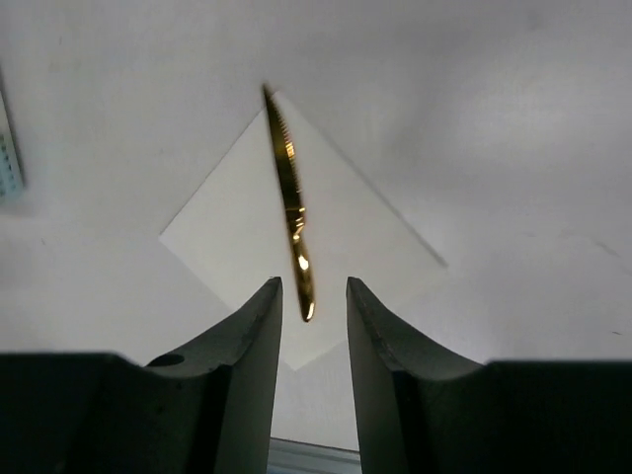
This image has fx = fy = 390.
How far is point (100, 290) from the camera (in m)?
0.452
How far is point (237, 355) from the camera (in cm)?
7.6
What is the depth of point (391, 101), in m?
0.274
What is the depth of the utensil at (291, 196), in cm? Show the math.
Actual size ≈ 19.6 cm
Opposite edges: (275, 103), (312, 317)
Apparent size = √((312 − 275)² + (317 − 103)²) = 217 px
Distance = focal length × actual size / apparent size = 390 × 19.6 / 217 = 35.2 cm
